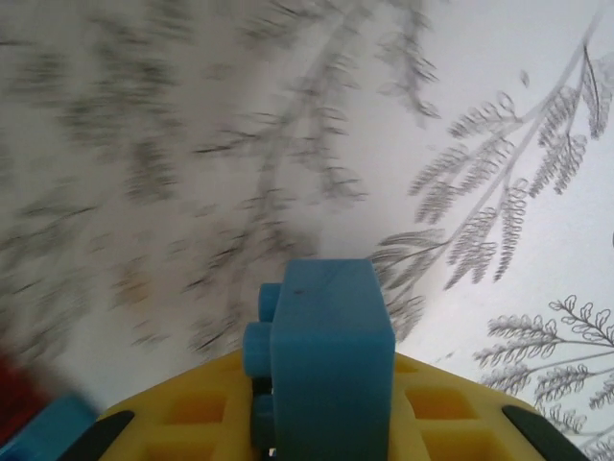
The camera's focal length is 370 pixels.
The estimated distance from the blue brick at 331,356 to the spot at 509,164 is 3 inches.
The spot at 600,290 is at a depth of 4 inches.
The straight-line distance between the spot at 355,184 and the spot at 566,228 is 2 inches.
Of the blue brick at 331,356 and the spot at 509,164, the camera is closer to the blue brick at 331,356.
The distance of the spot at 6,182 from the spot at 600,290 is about 7 inches.
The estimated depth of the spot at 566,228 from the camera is 4 inches.
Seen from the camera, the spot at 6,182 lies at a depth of 4 inches.
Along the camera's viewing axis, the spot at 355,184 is 4 inches out.
